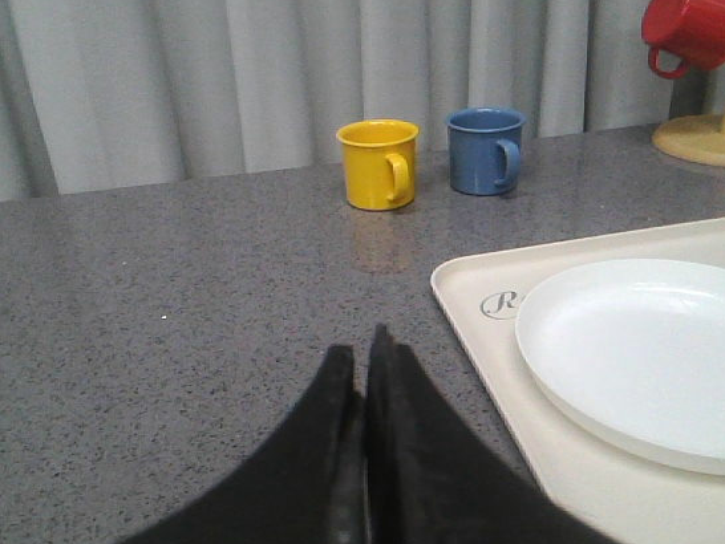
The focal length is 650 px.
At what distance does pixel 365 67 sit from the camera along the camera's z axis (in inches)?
27.74

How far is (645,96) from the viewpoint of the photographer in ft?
2.547

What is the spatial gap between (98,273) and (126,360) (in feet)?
0.460

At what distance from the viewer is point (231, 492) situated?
71mm

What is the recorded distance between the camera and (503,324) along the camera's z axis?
17.10 inches

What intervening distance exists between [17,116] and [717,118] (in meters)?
0.781

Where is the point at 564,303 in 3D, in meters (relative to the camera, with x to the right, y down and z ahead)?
(0.136, 0.021, 0.438)

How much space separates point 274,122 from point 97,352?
14.07 inches

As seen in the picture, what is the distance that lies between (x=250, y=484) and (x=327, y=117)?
694 mm

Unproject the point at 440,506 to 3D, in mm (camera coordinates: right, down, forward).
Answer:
(8, 24, 69)

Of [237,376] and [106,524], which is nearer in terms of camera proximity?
[106,524]

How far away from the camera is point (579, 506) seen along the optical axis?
0.304 m

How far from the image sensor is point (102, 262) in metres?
0.564

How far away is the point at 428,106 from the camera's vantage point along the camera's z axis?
74.6 cm

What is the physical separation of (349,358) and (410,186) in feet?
1.678

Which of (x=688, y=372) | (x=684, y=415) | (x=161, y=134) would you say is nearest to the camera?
(x=684, y=415)

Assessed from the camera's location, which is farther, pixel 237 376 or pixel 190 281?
pixel 190 281

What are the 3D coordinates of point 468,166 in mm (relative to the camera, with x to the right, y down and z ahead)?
(102, -103, 626)

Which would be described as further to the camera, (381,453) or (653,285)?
(653,285)

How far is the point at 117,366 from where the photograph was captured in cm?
42.5

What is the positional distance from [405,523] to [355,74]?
0.691m

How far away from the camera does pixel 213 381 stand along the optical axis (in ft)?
1.325

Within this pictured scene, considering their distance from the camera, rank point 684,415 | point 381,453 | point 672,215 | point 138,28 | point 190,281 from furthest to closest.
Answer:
point 138,28 → point 672,215 → point 190,281 → point 684,415 → point 381,453
